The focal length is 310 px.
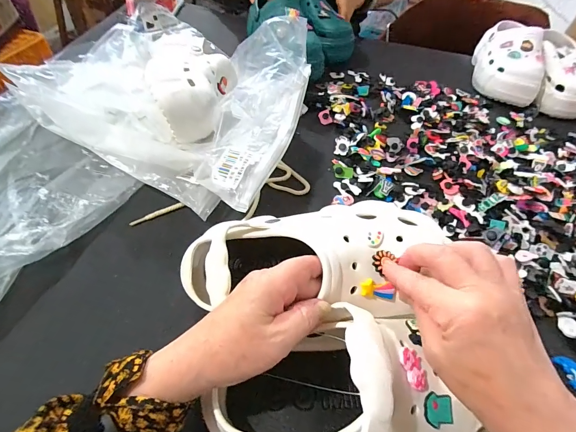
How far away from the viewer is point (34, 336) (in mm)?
330

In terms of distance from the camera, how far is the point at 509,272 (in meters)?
0.23

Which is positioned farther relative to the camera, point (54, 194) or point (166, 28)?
point (166, 28)

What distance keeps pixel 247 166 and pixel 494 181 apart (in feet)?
1.26

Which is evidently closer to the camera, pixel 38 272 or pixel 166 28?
pixel 38 272

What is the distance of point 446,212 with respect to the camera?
464mm

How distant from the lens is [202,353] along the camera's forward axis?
20.8 centimetres

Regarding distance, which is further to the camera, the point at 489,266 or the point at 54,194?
the point at 54,194

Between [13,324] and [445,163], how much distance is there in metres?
0.62

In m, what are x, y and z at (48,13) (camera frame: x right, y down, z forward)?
(-1.537, -1.302, 1.966)

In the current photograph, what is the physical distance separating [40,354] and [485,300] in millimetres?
415

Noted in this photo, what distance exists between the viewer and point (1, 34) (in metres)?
1.23

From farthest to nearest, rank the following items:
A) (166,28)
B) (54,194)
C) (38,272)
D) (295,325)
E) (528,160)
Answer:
(166,28) → (528,160) → (54,194) → (38,272) → (295,325)

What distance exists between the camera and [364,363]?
211 mm

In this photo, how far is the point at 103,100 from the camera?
1.518 ft

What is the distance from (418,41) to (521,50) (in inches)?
28.60

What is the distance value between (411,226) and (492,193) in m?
0.26

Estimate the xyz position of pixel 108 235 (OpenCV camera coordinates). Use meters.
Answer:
(-0.230, 0.024, 0.399)

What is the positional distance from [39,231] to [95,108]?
18.3 cm

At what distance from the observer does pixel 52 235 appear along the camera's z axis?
0.36 meters

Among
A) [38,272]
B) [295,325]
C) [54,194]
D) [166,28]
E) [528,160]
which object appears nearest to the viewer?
[295,325]

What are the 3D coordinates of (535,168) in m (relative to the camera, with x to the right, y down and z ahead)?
(0.426, -0.081, 0.553)

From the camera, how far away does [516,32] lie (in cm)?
68.9
